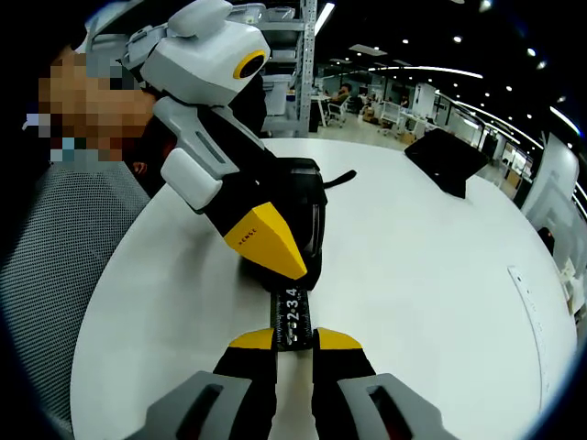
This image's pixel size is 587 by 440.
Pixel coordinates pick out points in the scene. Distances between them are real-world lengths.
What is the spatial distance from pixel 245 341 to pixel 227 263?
0.104m

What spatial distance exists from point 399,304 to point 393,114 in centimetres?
517.4

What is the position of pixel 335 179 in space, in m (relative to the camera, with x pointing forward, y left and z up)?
(0.290, -0.060, 0.083)

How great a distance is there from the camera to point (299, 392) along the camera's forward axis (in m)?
0.097

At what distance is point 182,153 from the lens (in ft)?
0.271

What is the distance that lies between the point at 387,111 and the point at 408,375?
5284mm

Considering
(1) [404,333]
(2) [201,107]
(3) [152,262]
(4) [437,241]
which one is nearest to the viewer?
(2) [201,107]

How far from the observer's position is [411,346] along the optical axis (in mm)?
119

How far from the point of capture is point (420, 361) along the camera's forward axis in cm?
10.8

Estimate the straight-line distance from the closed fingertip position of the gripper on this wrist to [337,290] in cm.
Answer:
4.8

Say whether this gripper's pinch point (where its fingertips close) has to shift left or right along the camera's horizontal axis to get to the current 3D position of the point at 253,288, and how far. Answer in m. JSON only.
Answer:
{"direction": "left", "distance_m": 0.041}

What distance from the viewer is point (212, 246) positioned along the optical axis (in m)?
0.191

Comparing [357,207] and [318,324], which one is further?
[357,207]

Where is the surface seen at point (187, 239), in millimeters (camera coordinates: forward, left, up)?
(196, 124, -8)

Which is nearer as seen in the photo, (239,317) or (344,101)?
(239,317)

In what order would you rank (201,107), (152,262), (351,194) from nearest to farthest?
(201,107) → (152,262) → (351,194)

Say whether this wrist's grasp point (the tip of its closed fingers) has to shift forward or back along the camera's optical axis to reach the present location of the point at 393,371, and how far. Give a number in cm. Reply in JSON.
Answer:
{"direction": "back", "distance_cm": 2.0}

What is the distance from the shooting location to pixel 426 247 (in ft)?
0.662

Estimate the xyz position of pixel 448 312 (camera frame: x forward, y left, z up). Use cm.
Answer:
(13.8, -15.1, -7.9)

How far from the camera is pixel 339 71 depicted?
386.8 centimetres

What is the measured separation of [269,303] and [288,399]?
0.078 metres

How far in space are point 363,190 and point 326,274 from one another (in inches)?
6.80

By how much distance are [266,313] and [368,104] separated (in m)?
5.576

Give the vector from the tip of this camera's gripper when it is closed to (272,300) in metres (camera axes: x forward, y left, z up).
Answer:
(0.016, 0.022, 0.010)

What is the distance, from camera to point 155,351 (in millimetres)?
103

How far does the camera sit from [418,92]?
338.2cm

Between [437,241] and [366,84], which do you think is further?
[366,84]
